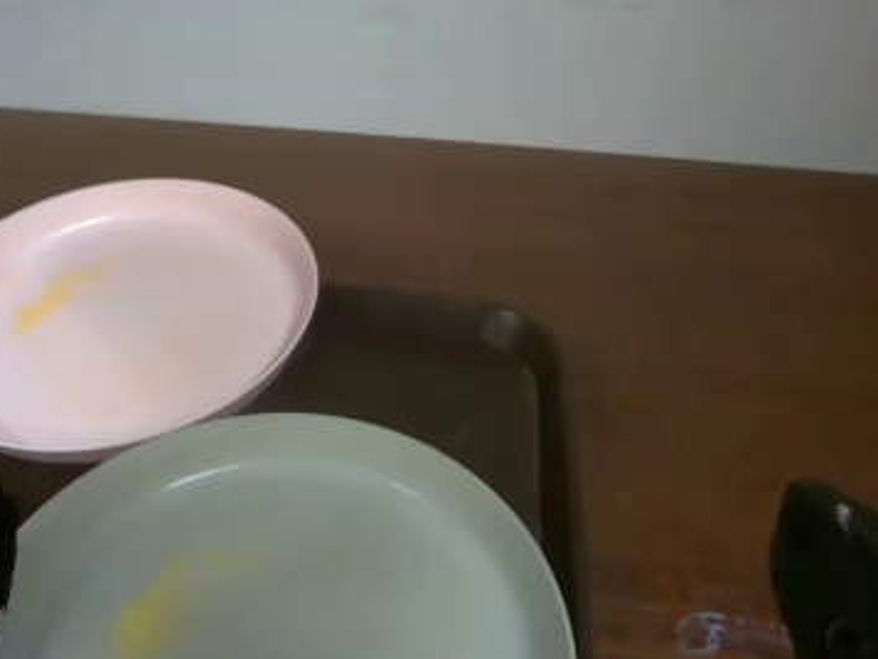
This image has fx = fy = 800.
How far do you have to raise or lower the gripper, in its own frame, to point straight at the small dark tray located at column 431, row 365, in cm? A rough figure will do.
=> Shift 15 cm down.
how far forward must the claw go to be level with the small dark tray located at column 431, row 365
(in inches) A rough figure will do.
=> 10 in more.
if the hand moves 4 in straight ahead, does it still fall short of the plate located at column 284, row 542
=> yes
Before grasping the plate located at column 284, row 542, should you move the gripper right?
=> no
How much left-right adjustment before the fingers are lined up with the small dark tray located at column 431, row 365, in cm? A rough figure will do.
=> From here, 2 cm right.
